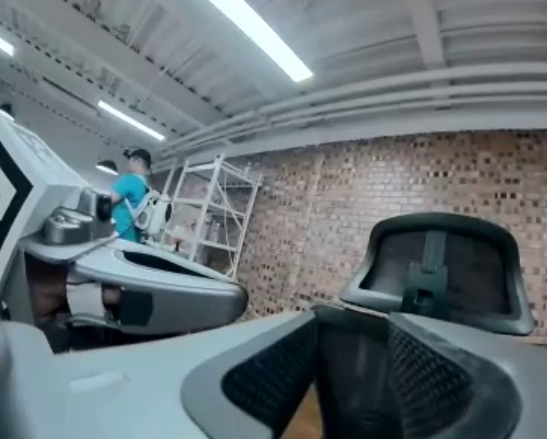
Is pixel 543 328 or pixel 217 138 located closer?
pixel 543 328

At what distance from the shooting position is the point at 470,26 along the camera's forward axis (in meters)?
0.863

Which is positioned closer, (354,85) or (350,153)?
(354,85)

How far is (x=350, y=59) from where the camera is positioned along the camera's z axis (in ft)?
5.558

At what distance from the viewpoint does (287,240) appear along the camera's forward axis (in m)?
2.325

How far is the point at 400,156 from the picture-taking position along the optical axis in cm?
166.6

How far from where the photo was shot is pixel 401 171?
1.624 meters

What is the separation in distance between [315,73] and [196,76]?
5.211 feet

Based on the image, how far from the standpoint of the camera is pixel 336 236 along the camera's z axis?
1930 millimetres

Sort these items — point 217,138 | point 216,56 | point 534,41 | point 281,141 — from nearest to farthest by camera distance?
point 534,41
point 216,56
point 281,141
point 217,138

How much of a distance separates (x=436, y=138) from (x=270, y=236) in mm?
1903

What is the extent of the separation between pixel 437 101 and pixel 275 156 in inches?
77.20

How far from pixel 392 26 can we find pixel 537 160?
1.525 metres

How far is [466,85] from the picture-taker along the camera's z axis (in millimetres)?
1044

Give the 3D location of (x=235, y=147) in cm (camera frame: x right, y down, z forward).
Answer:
(-61.3, -109.7, 354.6)

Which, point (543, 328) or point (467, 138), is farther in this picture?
point (467, 138)

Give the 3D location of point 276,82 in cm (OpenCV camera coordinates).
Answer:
(-4.3, -143.8, 222.3)

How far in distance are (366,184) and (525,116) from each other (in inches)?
58.45

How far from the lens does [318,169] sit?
2.267 metres

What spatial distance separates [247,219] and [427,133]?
7.050 feet

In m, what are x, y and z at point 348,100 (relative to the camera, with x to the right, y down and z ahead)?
(0.617, -1.070, 1.786)

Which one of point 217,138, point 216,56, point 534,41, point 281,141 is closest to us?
point 534,41

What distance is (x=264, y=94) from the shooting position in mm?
2269
